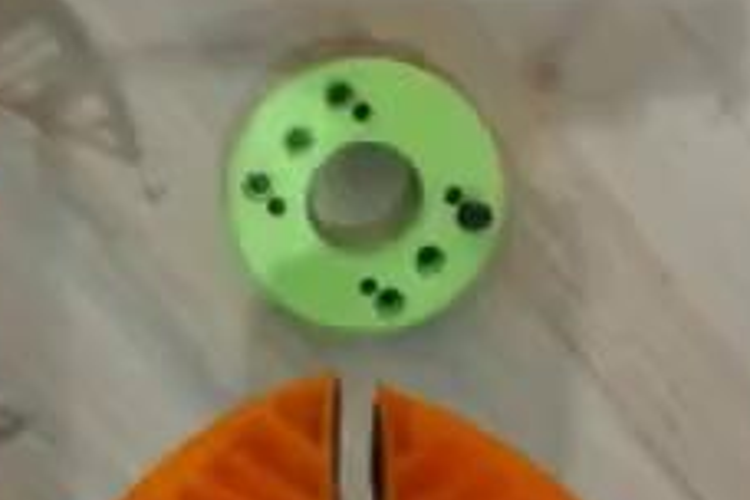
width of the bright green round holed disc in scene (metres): 0.087
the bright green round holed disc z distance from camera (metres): 0.397
